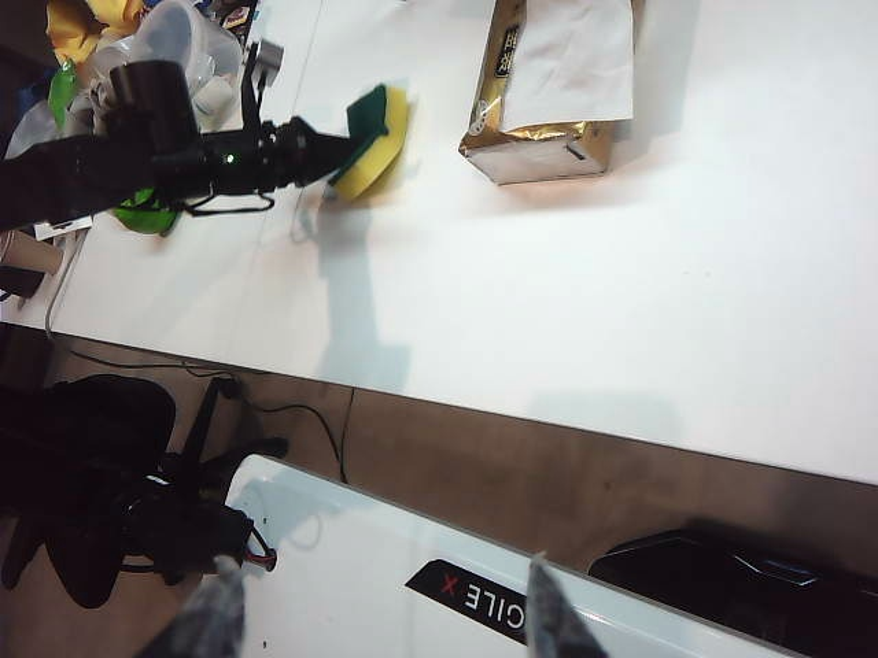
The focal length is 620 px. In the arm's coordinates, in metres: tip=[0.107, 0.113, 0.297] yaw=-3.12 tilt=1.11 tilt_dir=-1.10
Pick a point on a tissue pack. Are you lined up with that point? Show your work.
Tissue pack: at (546, 150)
Going straight down, the gripper lands at: (826, 586)
Offset right in the image ≈ -0.103 m
Offset up in the image ≈ 0.267 m
Image right, in the arm's axes = (cos(yaw), sin(yaw)) = (cos(-3.12), sin(-3.12)) = (-1.000, -0.022)
Image up, in the arm's axes = (-sin(yaw), cos(yaw)) = (0.022, -1.000)
Move = offset right × image right + offset up × image up = -0.103 × (-1.000, -0.022) + 0.267 × (0.022, -1.000) = (0.109, -0.265) m
Target = tip + move = (0.107, 0.113) + (0.109, -0.265) = (0.216, -0.152) m
Distance to move = √(0.109² + (-0.265)²) = 0.287 m
Lined up (within 0.02 m)? 0.287 ≥ 0.02, so no
